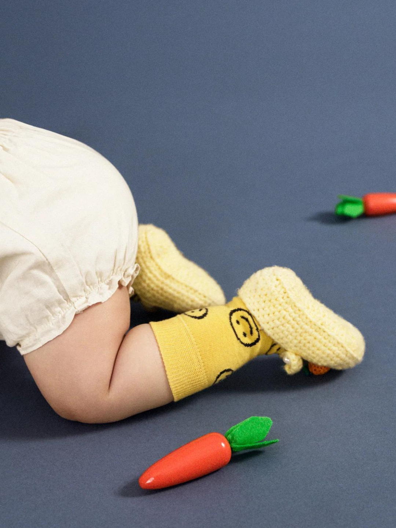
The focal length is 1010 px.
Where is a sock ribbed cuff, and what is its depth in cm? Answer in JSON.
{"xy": [179, 357], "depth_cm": 81.6}
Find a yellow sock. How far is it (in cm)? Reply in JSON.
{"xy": [209, 345], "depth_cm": 82.9}
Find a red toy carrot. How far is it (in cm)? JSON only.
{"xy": [206, 454], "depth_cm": 75.9}
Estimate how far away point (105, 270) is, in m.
0.81
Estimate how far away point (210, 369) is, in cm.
82.5
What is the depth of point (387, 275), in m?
1.02
